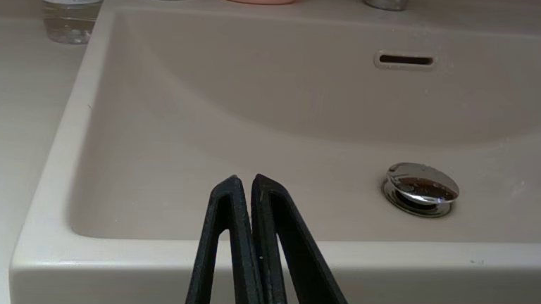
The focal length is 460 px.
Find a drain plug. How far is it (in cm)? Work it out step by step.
Location: (420, 189)
Endpoints: (387, 179), (454, 201)
Apparent size = √((454 - 387)² + (201 - 179)²) = 71 px
True size ≈ 5.9 cm
Distance = focal length × true size / apparent size = 460 × 5.9 / 71 = 38.2 cm
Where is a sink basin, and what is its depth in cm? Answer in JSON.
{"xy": [322, 89], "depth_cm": 46.2}
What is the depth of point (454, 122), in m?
0.482
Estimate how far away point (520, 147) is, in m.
0.482
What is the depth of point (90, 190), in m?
0.214
